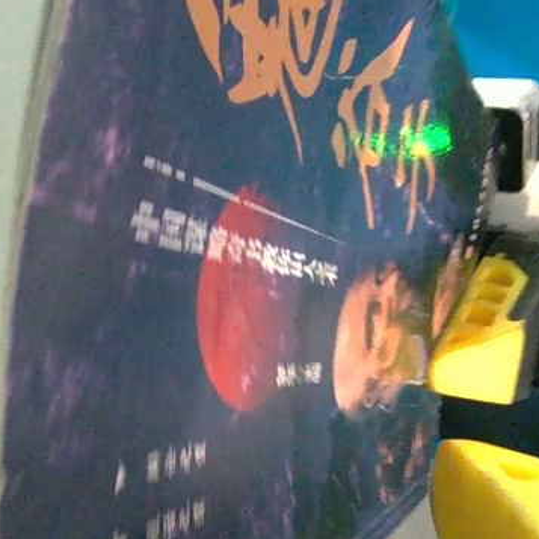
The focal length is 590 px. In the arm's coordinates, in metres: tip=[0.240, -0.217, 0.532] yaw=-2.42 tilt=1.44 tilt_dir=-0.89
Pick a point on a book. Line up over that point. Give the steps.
Book: at (209, 186)
Where the gripper would land: (220, 477)
Error right in the image ≈ -0.015 m
Error up in the image ≈ 0.017 m
Image right, in the arm's axes = (cos(yaw), sin(yaw)) = (cos(-2.42), sin(-2.42)) = (-0.751, -0.661)
Image up, in the arm's axes = (-sin(yaw), cos(yaw)) = (0.661, -0.751)
Move = error right × image right + error up × image up = -0.015 × (-0.751, -0.661) + 0.017 × (0.661, -0.751) = (0.023, -0.003) m
Goal = tip + move = (0.240, -0.217) + (0.023, -0.003) = (0.263, -0.220) m
Length of the move = √(0.023² + (-0.003)²) = 0.023 m
Already lined up (within 0.02 m)? 0.023 ≥ 0.02, so no
